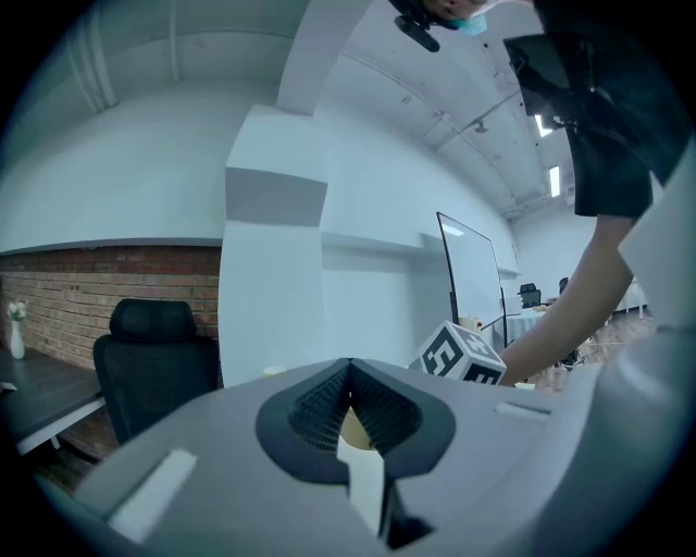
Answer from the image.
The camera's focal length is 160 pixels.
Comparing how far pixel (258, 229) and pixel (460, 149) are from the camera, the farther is pixel (460, 149).
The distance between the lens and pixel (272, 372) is 47.0 cm.
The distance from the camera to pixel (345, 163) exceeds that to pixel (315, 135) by 30.1 cm.
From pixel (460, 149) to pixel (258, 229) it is 283.4 cm.
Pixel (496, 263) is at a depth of 146.2 cm.
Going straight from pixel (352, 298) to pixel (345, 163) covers 87.9 cm.
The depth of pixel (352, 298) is 92.7 cm.
